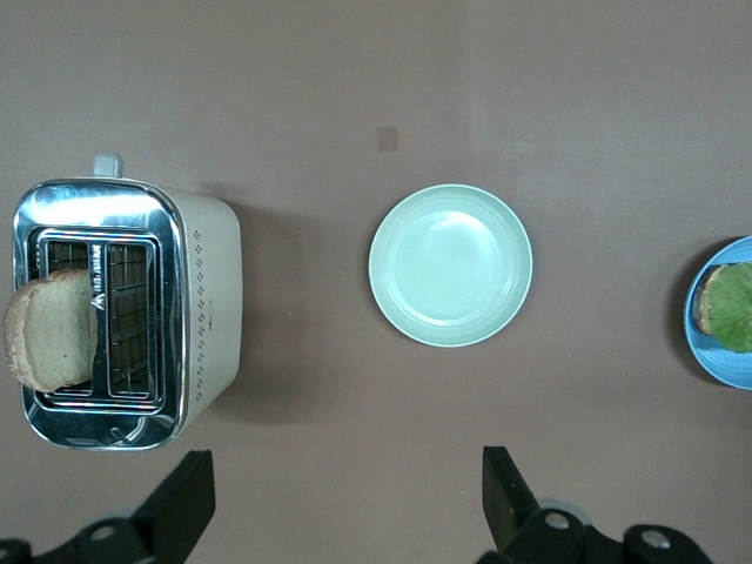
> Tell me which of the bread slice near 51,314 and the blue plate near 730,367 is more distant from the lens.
blue plate
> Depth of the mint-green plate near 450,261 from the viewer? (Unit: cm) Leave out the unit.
56.8
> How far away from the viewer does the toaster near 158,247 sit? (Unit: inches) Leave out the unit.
15.5
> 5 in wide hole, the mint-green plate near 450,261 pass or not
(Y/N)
N
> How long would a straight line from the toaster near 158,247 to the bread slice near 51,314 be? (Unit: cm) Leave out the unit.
10.5
